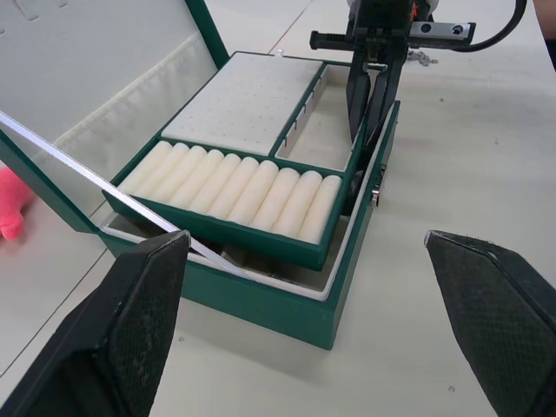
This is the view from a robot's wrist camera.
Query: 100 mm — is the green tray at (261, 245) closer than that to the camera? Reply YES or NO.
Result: NO
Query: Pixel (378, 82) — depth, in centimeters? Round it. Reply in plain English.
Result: Relative to the camera, pixel (378, 82) sits at a depth of 26 cm.
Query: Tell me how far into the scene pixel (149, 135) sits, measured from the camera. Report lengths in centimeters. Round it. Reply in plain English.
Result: Pixel (149, 135) sits 29 cm from the camera.
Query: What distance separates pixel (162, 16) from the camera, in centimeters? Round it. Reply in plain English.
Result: Looking through the camera, pixel (162, 16) is about 30 cm away.
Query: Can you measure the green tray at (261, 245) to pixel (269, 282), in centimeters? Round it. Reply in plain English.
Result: A string stretched from the green tray at (261, 245) to pixel (269, 282) would measure 3 cm.
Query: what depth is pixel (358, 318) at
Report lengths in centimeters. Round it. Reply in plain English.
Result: Relative to the camera, pixel (358, 318) sits at a depth of 23 cm.
